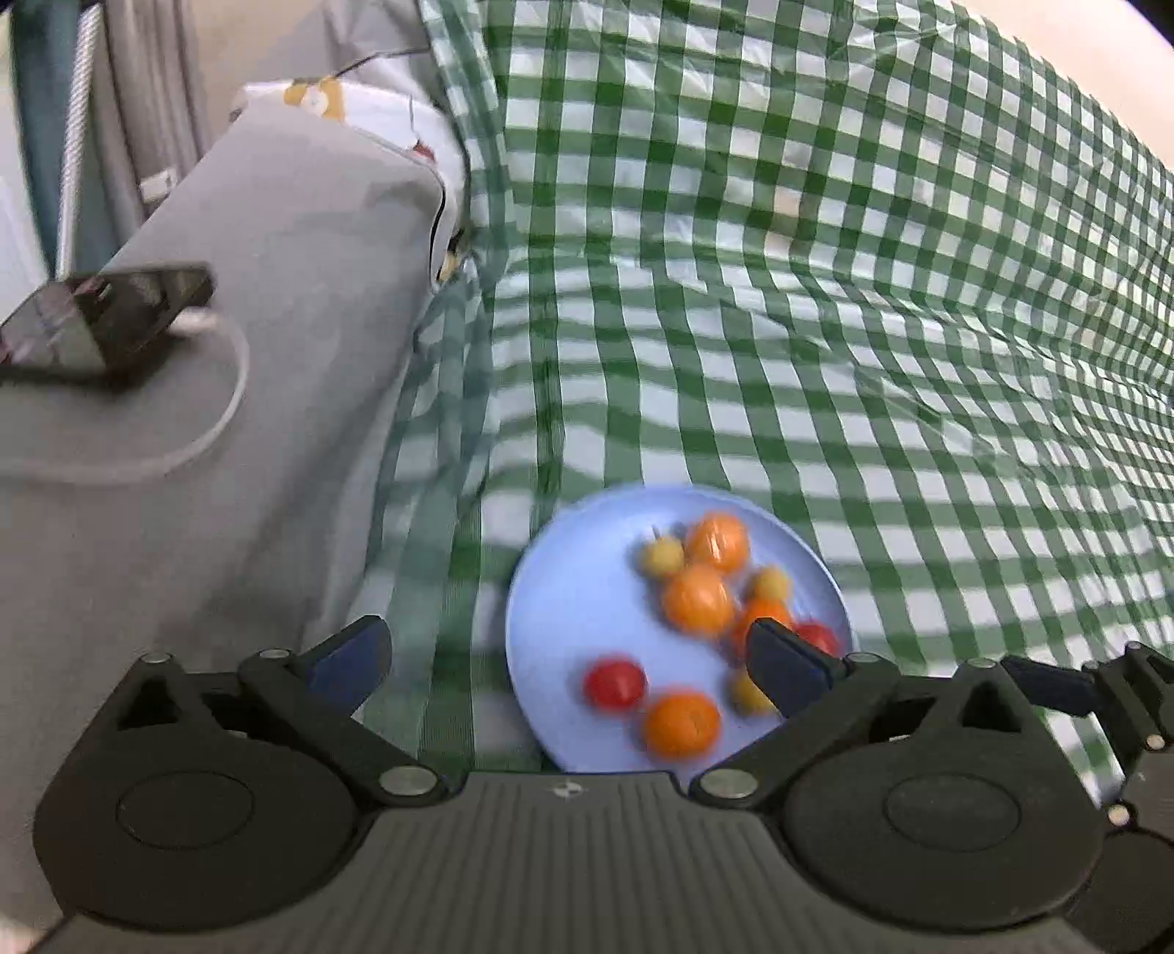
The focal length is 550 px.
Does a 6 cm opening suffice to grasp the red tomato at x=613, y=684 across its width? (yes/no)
Yes
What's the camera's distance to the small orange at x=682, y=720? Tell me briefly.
Roughly 23.7 cm.
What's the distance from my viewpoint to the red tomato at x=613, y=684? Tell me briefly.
Roughly 25.2 cm.
